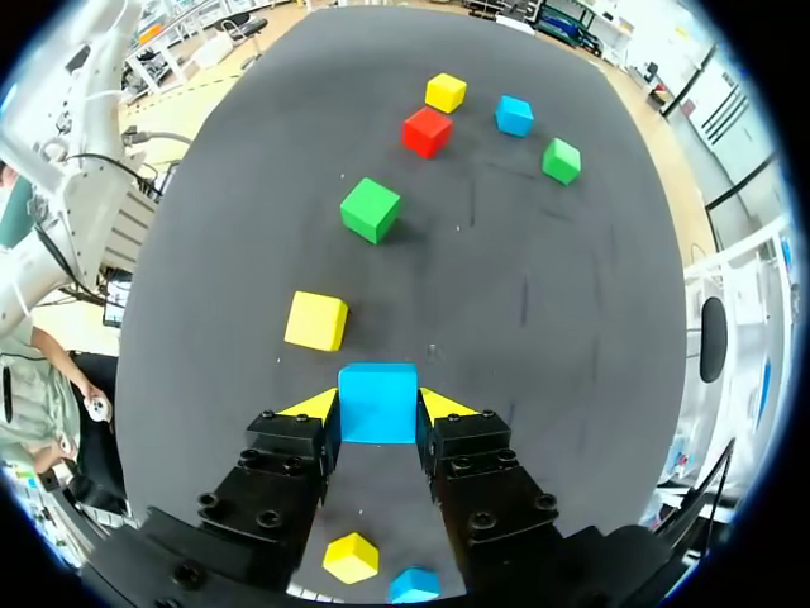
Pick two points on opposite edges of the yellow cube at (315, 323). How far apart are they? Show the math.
Real size ≈ 3.1 cm
Edges: (311, 348), (321, 295)
Size in pixels = √((321 − 311)² + (348 − 295)²) = 54 px
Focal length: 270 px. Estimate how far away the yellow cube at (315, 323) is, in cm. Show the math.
Depth = focal length × real size / size in pixels = 270 × 3.1 / 54 = 15.5 cm
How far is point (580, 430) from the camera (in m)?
0.161
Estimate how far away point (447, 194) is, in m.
0.203
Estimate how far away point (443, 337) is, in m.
0.180
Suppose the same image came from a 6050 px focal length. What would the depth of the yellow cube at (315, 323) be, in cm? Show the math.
Depth = focal length × real size / size in pixels = 6050 × 3.1 / 54 = 347.3 cm
